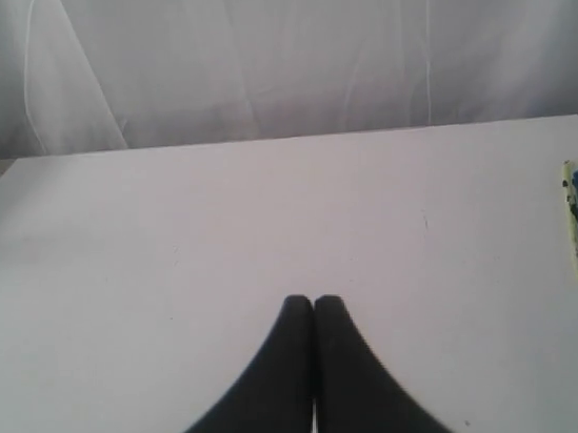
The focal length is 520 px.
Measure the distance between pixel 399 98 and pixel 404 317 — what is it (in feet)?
1.503

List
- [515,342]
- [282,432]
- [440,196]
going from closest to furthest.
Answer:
[282,432], [515,342], [440,196]

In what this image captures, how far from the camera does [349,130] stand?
917mm

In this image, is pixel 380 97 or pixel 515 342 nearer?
pixel 515 342

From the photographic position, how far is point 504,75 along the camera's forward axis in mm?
837

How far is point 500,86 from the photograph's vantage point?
85.3 cm

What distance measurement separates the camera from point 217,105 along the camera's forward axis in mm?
898

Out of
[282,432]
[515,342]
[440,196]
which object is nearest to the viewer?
[282,432]

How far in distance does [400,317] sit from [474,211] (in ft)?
0.672

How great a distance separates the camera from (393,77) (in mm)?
848

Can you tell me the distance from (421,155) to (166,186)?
0.397m

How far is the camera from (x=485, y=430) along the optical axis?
43.5 cm

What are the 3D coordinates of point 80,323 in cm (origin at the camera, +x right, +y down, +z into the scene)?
(-23.5, 12.0, 60.3)

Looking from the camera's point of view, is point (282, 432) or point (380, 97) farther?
point (380, 97)

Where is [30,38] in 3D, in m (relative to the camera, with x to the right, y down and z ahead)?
(-0.415, -0.287, 0.844)

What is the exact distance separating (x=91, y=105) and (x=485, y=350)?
0.752 metres

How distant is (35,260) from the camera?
70.9 centimetres

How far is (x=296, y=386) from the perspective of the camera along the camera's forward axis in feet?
0.265

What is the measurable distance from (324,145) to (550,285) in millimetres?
415

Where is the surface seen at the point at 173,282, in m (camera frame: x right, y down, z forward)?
(-0.140, 0.079, 0.638)

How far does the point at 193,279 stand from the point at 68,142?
492 mm

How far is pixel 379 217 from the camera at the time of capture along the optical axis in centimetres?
67.9

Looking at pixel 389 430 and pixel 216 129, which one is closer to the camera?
pixel 389 430
